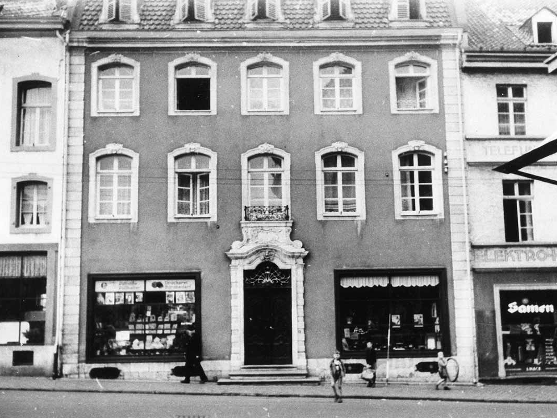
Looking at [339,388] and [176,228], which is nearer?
[339,388]

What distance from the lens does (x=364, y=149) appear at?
22.6m

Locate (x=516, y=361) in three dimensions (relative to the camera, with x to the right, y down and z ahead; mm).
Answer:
(7987, 5106, 22416)

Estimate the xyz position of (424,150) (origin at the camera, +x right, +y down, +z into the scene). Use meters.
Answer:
(4.97, -1.99, 22.69)

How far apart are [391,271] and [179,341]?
7.41 metres

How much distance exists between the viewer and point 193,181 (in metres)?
22.7

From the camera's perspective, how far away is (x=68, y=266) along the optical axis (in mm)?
21882

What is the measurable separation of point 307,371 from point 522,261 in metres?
8.08

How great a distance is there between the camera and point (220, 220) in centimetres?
2219

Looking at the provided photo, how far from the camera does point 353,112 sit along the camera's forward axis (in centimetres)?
2274

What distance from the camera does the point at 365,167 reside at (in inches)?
889

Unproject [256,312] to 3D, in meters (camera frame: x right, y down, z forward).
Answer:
(-0.74, 3.42, 22.06)

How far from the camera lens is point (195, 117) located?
2264 cm

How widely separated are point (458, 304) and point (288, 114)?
28.0 feet

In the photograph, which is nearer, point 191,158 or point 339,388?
point 339,388

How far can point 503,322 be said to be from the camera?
73.8ft

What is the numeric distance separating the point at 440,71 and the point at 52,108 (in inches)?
522

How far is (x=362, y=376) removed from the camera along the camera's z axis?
20.8 meters

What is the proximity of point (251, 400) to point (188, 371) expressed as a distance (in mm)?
3717

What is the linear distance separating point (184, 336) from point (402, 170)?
918cm
